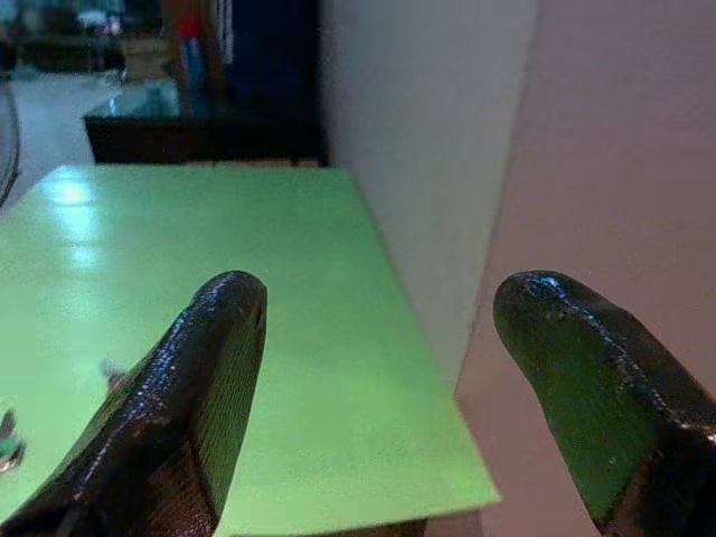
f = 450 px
<question>What is the depth value of the spot at pixel <628, 443> (m)?</question>
<answer>0.065 metres</answer>
<question>How far is the spot at pixel <687, 401> from where the picture was taken (m)?</question>
<answer>0.061 metres</answer>
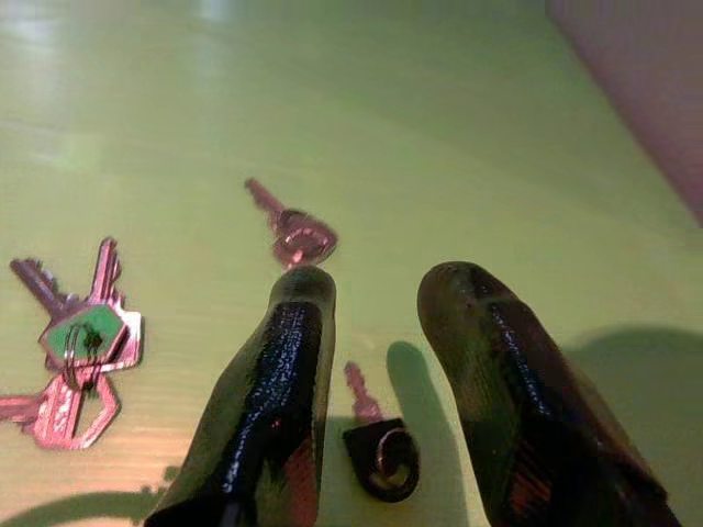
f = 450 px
<question>What is the depth value of the spot at pixel <240, 217> (m)?</question>
<answer>0.174 metres</answer>
<question>How far is the spot at pixel <280, 395> from where the picture was taken (m)?</question>
<answer>0.062 metres</answer>
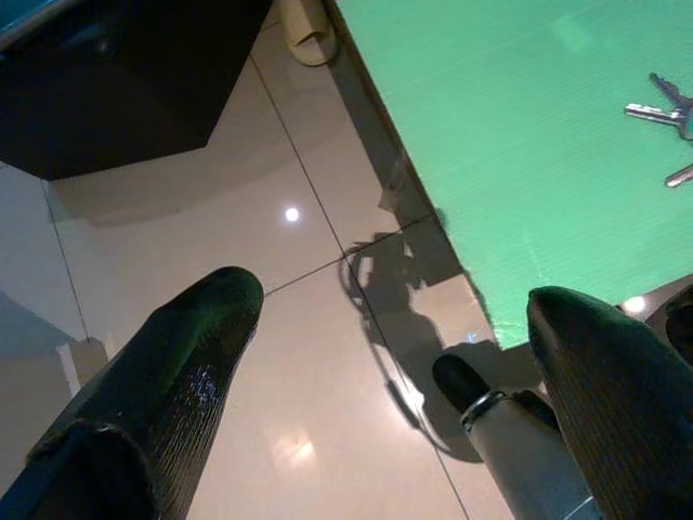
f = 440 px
<question>What is the depth value of the spot at pixel <553, 211> (m)?</question>
<answer>0.245 metres</answer>
<question>How far is the spot at pixel <165, 426> from where the picture was taken (m)?</question>
<answer>0.062 metres</answer>
